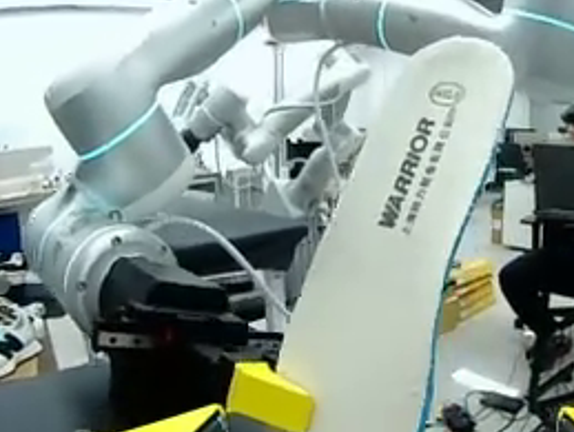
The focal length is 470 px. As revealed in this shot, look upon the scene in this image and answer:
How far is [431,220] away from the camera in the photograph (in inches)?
7.03

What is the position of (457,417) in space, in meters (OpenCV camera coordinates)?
(0.594, 0.734, 1.500)

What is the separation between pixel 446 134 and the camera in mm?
185

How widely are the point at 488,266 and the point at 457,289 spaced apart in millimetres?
448

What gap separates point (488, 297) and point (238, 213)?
1810 millimetres

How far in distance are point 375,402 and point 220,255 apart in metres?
1.147

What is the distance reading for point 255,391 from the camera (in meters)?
0.205

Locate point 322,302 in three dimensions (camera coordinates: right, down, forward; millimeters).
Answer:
(16, 39, 212)

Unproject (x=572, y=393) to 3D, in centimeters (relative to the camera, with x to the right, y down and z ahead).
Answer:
(74.0, 47.3, 100.6)

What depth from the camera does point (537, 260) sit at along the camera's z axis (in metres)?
1.748

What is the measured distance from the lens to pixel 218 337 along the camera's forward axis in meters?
0.267

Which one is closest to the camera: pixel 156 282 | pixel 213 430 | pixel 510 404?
pixel 213 430

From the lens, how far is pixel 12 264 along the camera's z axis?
4.395ft

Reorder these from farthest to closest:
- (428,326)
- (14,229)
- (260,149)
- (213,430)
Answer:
1. (14,229)
2. (260,149)
3. (428,326)
4. (213,430)

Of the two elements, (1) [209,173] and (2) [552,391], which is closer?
(2) [552,391]

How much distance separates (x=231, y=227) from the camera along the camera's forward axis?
1462 mm

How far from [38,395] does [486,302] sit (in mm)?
2697

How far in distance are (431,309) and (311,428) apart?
8.2 cm

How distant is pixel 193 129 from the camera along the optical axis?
1.401 metres

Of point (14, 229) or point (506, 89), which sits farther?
point (14, 229)

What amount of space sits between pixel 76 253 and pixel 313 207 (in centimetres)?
166.3

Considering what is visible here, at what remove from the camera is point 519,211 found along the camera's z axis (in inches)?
144.25

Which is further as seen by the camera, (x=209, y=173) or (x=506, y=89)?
(x=209, y=173)
